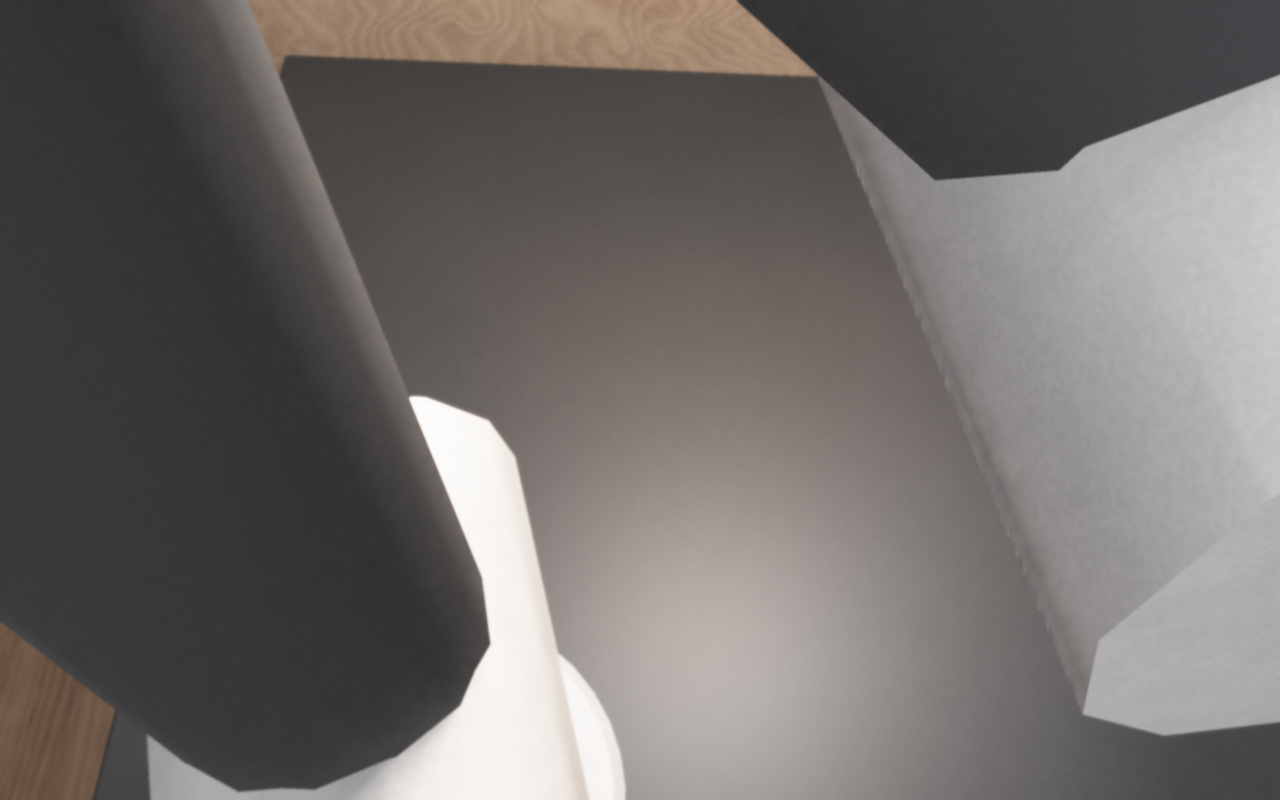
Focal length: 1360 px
A string stretched from the spot at (713, 752) to the spot at (606, 752) would measure 54 mm.
From the lens, the spot at (591, 698) is about 488 mm away.
The photo places the spot at (606, 752) at a depth of 476 mm.
Measured from the camera, the spot at (591, 714) is 483 mm away.
